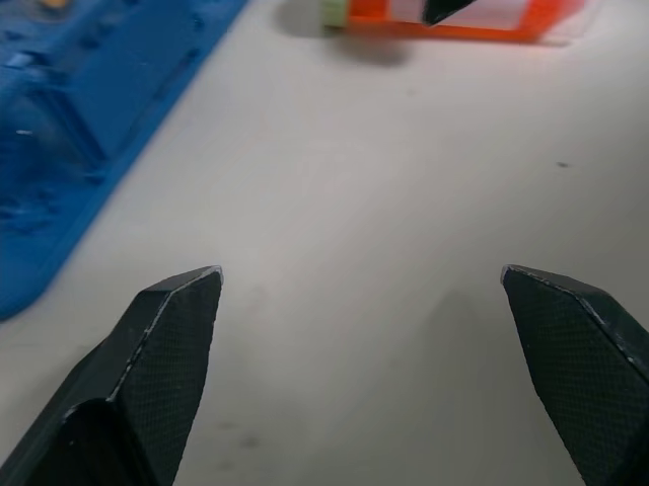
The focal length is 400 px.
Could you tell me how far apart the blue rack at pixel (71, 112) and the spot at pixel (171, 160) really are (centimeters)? 3.8 cm
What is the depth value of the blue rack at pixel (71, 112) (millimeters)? 103 mm
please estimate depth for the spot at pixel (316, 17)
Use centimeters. 18.4 cm
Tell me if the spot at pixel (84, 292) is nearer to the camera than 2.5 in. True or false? false
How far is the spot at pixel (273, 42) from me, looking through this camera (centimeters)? 17.4 cm
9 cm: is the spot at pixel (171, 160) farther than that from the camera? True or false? true
